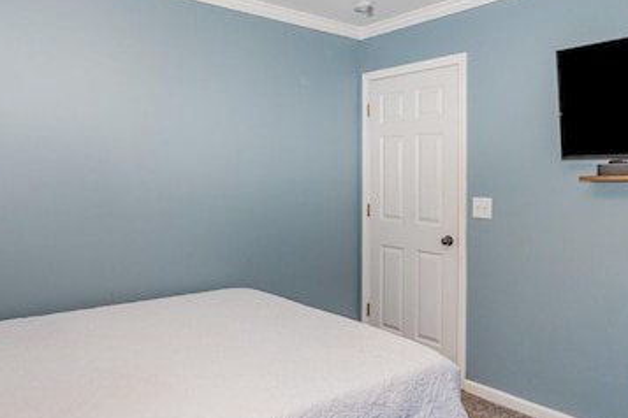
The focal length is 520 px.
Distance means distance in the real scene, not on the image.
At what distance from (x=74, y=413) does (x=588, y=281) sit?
2438mm

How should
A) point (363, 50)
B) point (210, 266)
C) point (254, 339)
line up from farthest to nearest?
1. point (363, 50)
2. point (210, 266)
3. point (254, 339)

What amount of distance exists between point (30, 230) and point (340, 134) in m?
2.13

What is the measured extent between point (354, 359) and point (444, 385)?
0.33m

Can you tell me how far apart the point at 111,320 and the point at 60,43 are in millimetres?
1426

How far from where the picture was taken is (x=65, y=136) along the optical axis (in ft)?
8.62

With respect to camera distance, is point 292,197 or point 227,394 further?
point 292,197

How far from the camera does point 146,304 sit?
2.69 m

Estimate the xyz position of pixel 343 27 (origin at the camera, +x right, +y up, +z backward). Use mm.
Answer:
(219, 1342, -3731)

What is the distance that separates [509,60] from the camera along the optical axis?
9.74 feet

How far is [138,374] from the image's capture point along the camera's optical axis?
1.78 metres

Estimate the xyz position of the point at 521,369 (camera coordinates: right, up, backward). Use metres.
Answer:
(1.19, -0.92, -3.03)

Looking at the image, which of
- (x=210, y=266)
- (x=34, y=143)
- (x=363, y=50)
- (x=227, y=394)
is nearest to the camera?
(x=227, y=394)

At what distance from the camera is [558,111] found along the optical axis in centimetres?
274

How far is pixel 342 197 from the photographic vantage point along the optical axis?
3822 millimetres

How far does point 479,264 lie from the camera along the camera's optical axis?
3.19 m

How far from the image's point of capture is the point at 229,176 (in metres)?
3.24

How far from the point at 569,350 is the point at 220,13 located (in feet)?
9.17

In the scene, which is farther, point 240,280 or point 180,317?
point 240,280

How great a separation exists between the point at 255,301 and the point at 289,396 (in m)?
1.19

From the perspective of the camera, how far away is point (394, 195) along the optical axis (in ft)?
12.1

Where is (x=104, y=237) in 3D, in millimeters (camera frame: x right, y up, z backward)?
(-1126, -151, -2772)
